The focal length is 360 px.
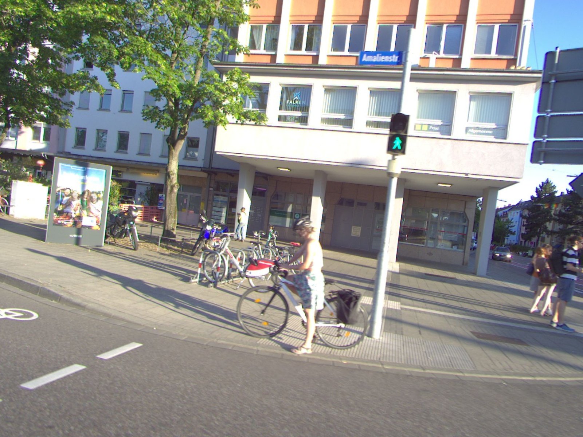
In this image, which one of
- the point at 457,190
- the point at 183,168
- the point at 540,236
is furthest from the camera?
the point at 540,236

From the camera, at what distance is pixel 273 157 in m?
16.8

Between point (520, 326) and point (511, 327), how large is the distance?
13.0 inches

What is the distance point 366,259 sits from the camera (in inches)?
693

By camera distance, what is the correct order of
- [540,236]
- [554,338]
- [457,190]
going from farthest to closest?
[540,236], [457,190], [554,338]

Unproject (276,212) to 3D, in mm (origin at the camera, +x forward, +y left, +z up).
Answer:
(23929, 952, 393)

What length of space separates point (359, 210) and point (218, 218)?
9815mm

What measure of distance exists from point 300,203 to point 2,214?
15440mm

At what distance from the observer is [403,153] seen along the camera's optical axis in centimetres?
492

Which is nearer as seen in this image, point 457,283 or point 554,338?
point 554,338

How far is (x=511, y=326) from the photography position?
7139 mm

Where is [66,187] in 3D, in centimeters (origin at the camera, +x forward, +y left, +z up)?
(1061, 636, 84)

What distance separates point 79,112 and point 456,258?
95.4 ft

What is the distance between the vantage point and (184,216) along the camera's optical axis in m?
26.4

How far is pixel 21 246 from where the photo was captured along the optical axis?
9200mm

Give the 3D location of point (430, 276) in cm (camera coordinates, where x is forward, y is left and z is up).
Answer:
(1418, -562, -227)

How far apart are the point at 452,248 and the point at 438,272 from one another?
23.1 feet

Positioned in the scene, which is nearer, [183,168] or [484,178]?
[484,178]

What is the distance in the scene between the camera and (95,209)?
1084 centimetres

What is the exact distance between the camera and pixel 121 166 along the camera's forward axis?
88.9 ft

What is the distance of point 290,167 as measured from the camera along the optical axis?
1876 centimetres

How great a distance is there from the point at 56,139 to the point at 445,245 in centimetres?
2991

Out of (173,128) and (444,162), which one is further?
(444,162)
